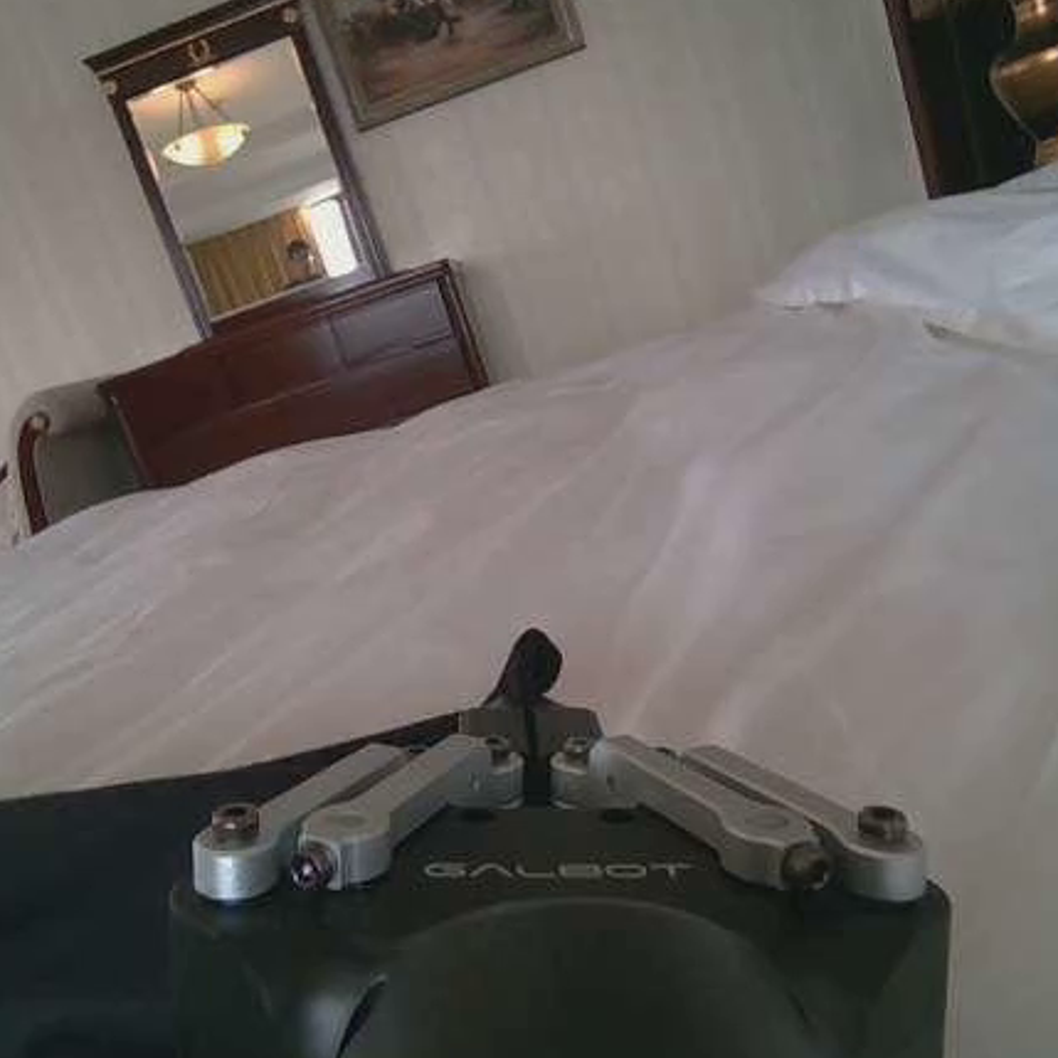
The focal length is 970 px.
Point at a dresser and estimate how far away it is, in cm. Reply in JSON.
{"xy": [294, 371], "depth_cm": 297.5}
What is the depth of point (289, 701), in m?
0.428
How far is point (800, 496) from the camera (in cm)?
45.9
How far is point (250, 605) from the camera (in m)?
0.614
